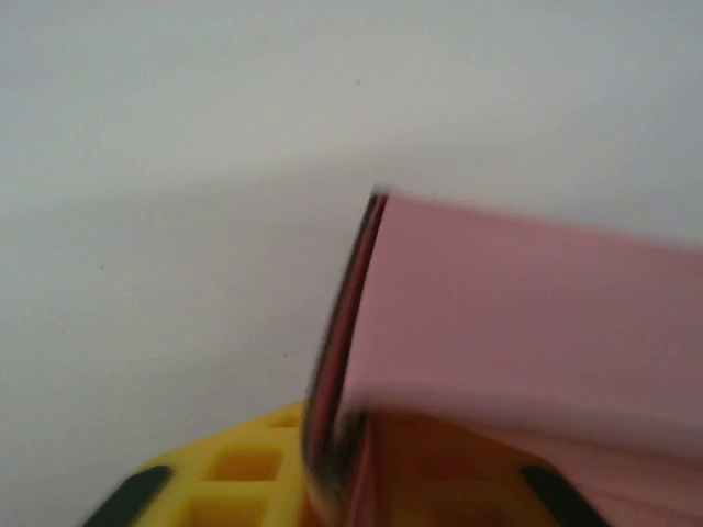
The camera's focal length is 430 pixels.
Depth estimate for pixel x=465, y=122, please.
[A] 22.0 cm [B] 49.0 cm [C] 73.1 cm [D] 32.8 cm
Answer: A
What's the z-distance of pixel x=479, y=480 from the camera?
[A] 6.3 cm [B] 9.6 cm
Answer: A
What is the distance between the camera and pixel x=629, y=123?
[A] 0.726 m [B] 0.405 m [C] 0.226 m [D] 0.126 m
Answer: C
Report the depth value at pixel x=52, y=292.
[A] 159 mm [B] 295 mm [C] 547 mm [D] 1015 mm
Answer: A
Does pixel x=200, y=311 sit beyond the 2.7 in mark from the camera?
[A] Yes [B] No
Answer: A
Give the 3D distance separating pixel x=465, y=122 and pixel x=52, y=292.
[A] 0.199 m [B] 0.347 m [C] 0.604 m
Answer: A
